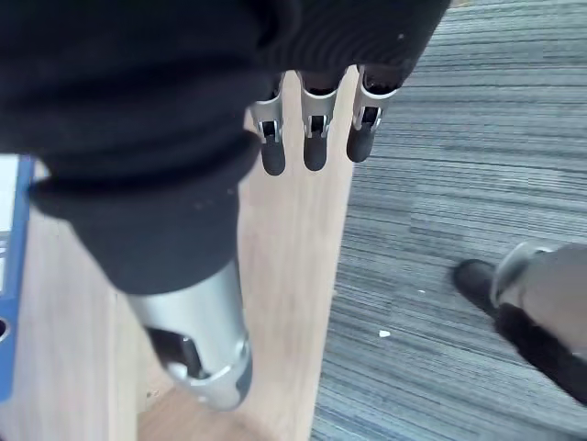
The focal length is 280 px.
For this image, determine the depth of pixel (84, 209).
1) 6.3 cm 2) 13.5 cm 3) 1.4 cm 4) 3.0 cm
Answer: 1
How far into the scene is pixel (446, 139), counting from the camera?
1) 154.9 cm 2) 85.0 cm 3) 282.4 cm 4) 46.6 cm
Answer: 4
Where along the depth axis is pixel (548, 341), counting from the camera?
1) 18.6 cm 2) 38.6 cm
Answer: 1
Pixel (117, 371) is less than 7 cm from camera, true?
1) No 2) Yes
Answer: 1
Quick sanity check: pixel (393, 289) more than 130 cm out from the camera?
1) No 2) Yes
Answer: 1
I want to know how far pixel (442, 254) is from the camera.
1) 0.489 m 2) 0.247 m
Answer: 1
